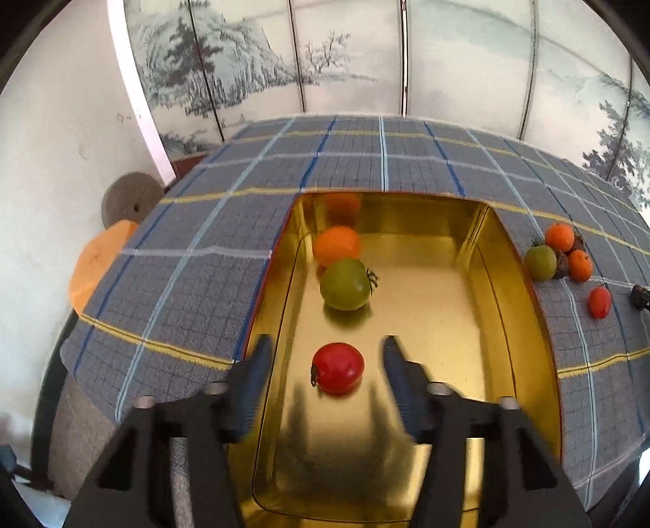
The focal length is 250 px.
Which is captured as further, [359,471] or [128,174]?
[128,174]

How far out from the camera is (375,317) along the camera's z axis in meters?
0.180

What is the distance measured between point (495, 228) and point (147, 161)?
1803mm

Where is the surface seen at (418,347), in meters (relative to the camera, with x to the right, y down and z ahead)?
(0.065, 0.051, 0.162)

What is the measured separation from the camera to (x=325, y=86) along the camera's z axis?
0.834 meters

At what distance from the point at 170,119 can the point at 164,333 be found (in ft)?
4.972

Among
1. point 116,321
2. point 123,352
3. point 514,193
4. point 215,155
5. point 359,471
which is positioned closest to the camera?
point 359,471

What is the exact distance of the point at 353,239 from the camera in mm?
190

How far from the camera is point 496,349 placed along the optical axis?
0.150 m

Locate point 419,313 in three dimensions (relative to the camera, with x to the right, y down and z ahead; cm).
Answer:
(7.1, 3.0, 17.8)

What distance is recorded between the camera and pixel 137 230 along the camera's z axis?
289 millimetres

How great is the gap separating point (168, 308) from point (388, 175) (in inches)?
11.78

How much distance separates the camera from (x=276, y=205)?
0.277 m

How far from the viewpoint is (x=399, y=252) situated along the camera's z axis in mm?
216

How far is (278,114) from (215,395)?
126.2 centimetres

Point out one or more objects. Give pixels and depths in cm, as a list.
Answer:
- round red tomato (338, 368): 13.2 cm
- green tomato (345, 284): 16.4 cm
- gold metal tin (508, 325): 15.1 cm

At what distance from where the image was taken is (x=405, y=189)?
280 millimetres

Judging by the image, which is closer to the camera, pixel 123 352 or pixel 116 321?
pixel 123 352
